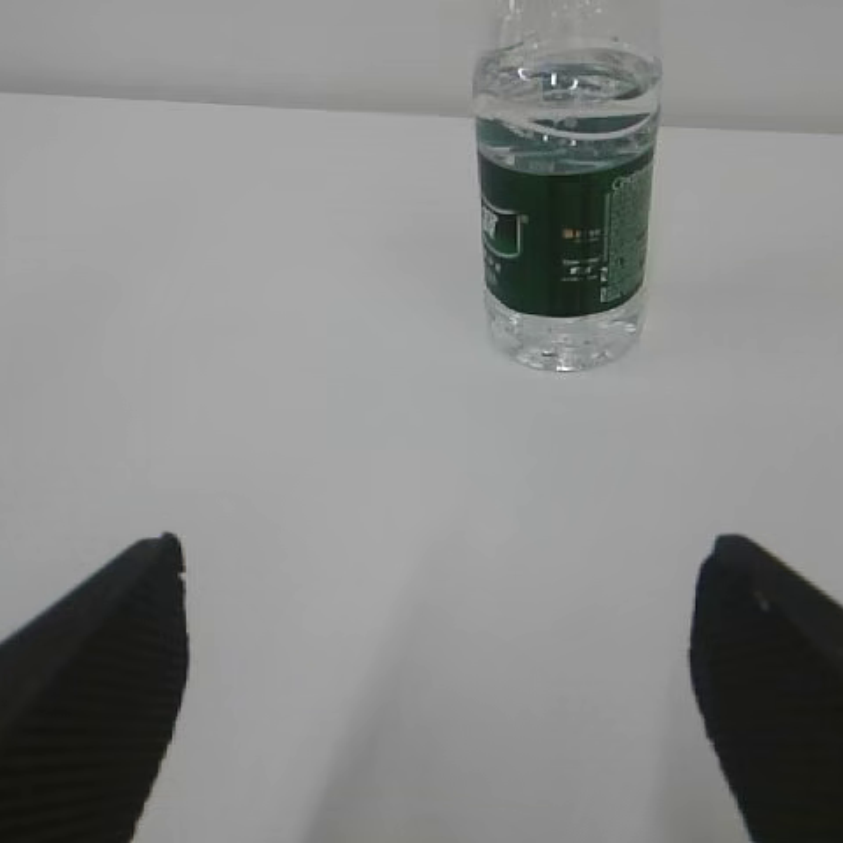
Is the bottle near [569, 78] right of the gripper or left of it?
Answer:
Right.
How much up or down, in gripper terms, separates the jaws' aim from the bottle near [569, 78] (m)?
Answer:
Up: 0.051 m.
Is the gripper going to be short of the bottle near [569, 78] even after moving 0.1 m in the direction it points?
Answer:
Yep.
